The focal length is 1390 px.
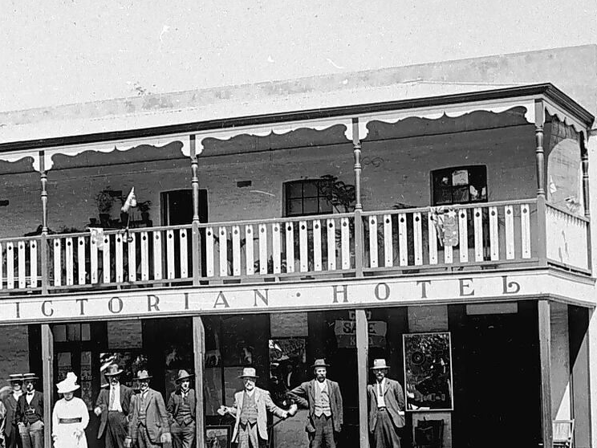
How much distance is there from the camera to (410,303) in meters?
17.8

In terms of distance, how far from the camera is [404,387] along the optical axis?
67.7 ft

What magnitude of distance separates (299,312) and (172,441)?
2.92m

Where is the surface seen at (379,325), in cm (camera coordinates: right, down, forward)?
(122, 152, 2088)

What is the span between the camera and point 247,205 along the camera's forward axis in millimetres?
21968

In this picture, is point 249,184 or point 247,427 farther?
point 249,184

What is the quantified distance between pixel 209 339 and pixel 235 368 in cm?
63

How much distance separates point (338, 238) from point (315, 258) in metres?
2.71

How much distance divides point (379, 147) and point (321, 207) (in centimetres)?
131

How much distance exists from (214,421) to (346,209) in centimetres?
389

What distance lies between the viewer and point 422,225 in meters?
20.1

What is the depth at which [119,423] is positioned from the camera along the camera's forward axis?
18.5 m

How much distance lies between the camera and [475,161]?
20508 mm

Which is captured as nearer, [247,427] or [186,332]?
[247,427]

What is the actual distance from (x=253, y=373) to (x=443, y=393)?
3.93 meters

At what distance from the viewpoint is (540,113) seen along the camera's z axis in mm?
17519

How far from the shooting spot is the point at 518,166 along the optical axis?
2020 cm

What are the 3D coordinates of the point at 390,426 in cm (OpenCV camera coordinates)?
(116, 256, 1761)

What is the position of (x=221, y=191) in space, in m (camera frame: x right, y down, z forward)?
(-1.24, -0.52, 22.20)

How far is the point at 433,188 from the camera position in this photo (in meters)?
20.8
